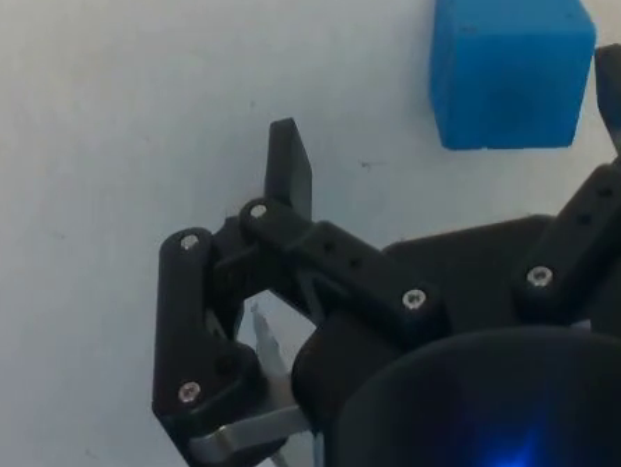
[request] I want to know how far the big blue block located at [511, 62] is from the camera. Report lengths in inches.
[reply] roughly 11.2 in
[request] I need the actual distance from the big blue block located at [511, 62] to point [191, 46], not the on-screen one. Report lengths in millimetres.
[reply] roughly 129 mm
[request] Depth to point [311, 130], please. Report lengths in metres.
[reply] roughly 0.362 m
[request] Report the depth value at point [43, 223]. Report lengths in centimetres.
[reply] roughly 39.5 cm
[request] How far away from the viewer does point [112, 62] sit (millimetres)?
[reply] roughly 344 mm
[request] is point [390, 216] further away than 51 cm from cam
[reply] no
